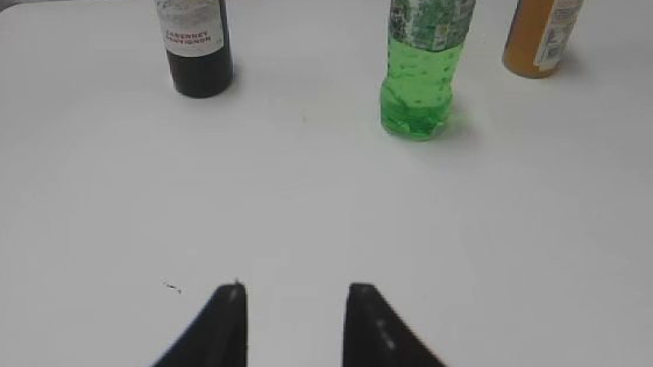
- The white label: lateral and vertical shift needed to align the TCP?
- Left by 8.5 cm; up by 3.8 cm.
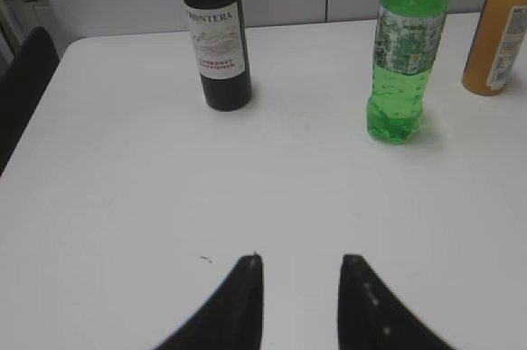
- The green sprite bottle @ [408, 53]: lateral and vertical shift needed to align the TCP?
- Right by 10.4 cm; up by 3.0 cm.
